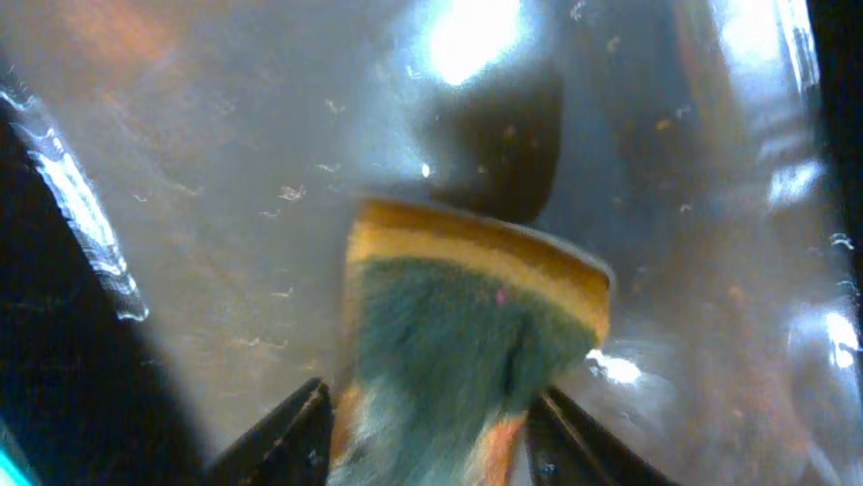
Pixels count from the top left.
How far in front of the tool tip does the yellow-and-green sponge at (472,324) sit along the gripper's axis, ignoring sideways offset in inches?
Answer:
Approx. 0.3 inches
For the tool to point directly at the yellow-and-green sponge at (472,324), does it move up or down in the camera picture?
Answer:
Up
